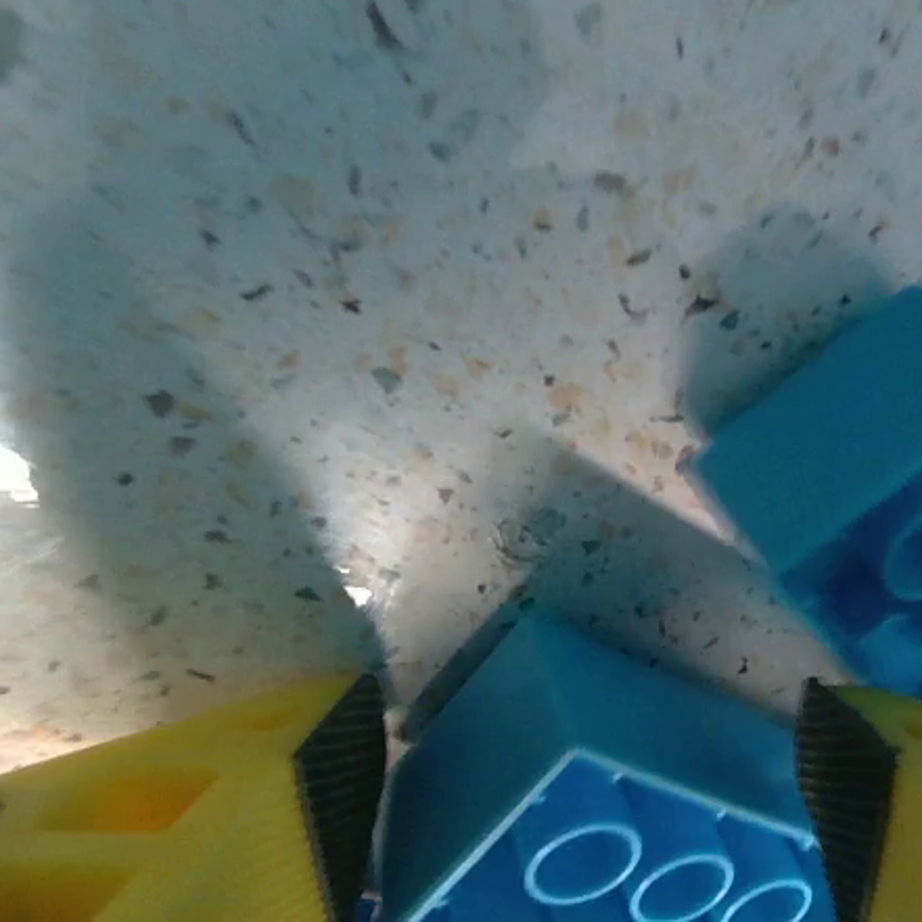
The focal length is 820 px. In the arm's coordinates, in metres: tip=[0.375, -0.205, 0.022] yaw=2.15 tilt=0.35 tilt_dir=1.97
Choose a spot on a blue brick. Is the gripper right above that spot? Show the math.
Blue brick: at (906, 481)
Spot straight below the gripper: (594, 718)
Error right in the image ≈ 0.031 m
Error up in the image ≈ 0.030 m
Image right, in the arm's axes = (cos(yaw), sin(yaw)) = (cos(2.15), sin(2.15)) = (-0.547, 0.837)
Image up, in the arm's axes = (-sin(yaw), cos(yaw)) = (-0.837, -0.547)
Move = error right × image right + error up × image up = 0.031 × (-0.547, 0.837) + 0.030 × (-0.837, -0.547) = (-0.042, 0.010) m
New position = tip + move = (0.375, -0.205) + (-0.042, 0.010) = (0.333, -0.195) m
Distance to move = √((-0.042)² + 0.010²) = 0.043 m
Lined up (within 0.02 m)? 0.043 ≥ 0.02, so no
